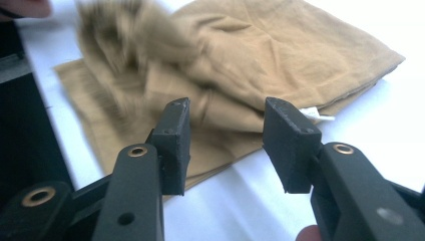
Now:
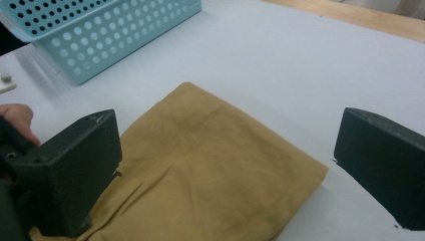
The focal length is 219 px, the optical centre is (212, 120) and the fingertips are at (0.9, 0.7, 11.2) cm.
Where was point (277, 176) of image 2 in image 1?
[357, 51]
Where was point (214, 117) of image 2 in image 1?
[286, 6]
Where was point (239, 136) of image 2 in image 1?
[313, 22]
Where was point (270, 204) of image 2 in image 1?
[351, 68]
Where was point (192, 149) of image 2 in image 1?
[263, 32]
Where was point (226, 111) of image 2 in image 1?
[299, 2]
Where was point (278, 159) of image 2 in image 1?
[358, 38]
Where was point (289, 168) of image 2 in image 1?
[371, 44]
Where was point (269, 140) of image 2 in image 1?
[346, 27]
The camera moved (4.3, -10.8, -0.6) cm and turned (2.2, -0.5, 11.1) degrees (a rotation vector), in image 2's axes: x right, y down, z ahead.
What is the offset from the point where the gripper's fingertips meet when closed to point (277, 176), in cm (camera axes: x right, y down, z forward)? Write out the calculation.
Same point in image 1: (357, 51)
Lens distortion: small
Corrected for the turn = (357, 51) rotated by (-2.2, 0.5, -11.1) degrees = (343, 33)
Parallax in y = 33 − 176 = -143 px
Pixels from centre = 33 − 120 = -87 px
Depth = (focal length × move down − pixels from centre × move ahead) ÷ parallax = (219 × (-10.8) − (-87) × (-0.6)) ÷ (-143) = (-2365.2 − 52.2) ÷ (-143) = -2417.4 ÷ (-143) = 16.9 cm
Right of the camera = (x − centre x) × depth ÷ focal length = (277 − 212) × 16.9 ÷ 219 = 5.0 cm
Down from the camera = (y − centre y) × depth ÷ focal length = (176 − 120) × 16.9 ÷ 219 = 4.3 cm
Offset = (right, down, depth) − fingertips = (5.0, 4.3, 16.9) − (0.9, 0.7, 11.2) = (4.1, 3.6, 5.7) cm
If I closed now, would that point be between the fingertips? no
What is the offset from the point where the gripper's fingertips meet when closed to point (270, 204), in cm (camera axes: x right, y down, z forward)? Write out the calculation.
Same point in image 1: (351, 68)
Lens distortion: small
Corrected for the turn = (351, 68) rotated by (-2.2, 0.5, -11.1) degrees = (340, 51)
Parallax in y = 51 − 204 = -153 px
Pixels from centre = 51 − 120 = -69 px
Depth = (focal length × move down − pixels from centre × move ahead) ÷ parallax = (219 × (-10.8) − (-69) × (-0.6)) ÷ (-153) = (-2365.2 − 41.4) ÷ (-153) = -2406.6 ÷ (-153) = 15.7 cm
Right of the camera = (x − centre x) × depth ÷ focal length = (270 − 212) × 15.7 ÷ 219 = 4.2 cm
Down from the camera = (y − centre y) × depth ÷ focal length = (204 − 120) × 15.7 ÷ 219 = 6.0 cm
Offset = (right, down, depth) − fingertips = (4.2, 6.0, 15.7) − (0.9, 0.7, 11.2) = (3.3, 5.3, 4.5) cm
If I closed now, would that point be between the fingertips? no
